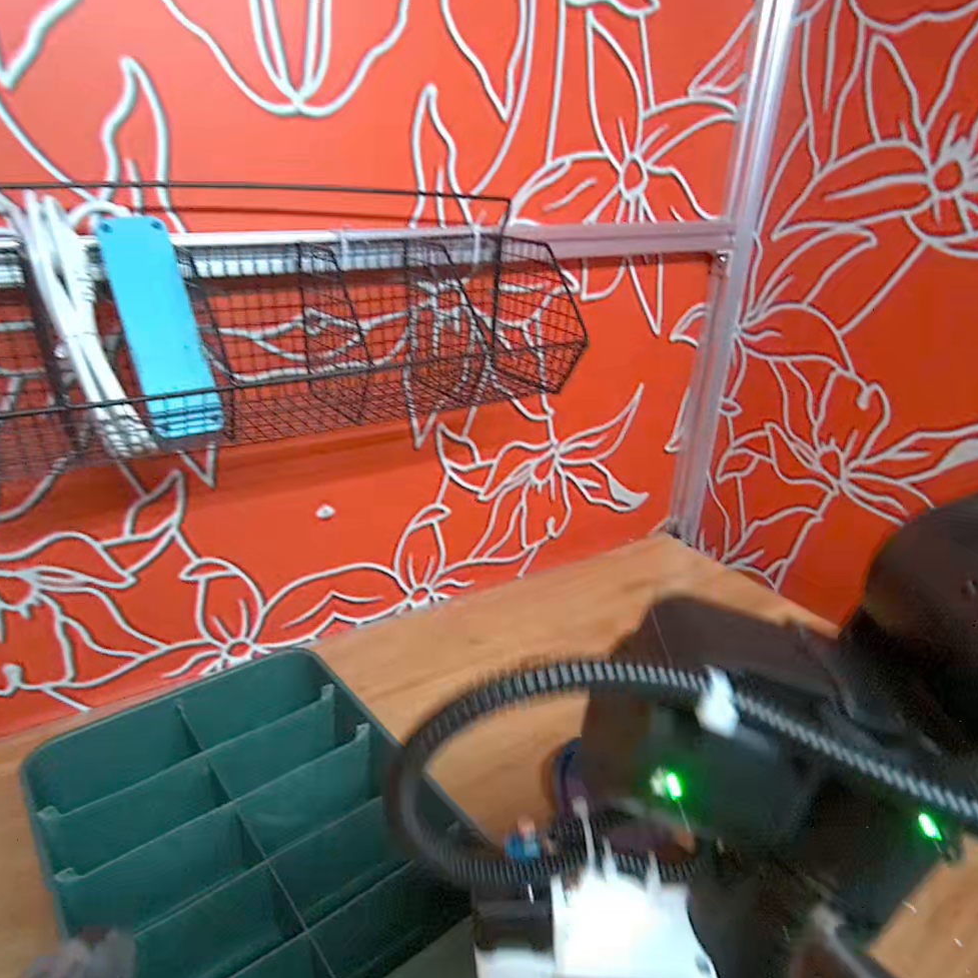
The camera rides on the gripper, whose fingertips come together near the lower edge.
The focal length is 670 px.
From the tips of the fingers, how far forward along the approach axis is the green compartment tray at <320, 923> (cm)? Digits only.
21.7
How far do the fingertips need to slide left or right to match up with the green compartment tray at <320, 923> (cm)?
left 7.7
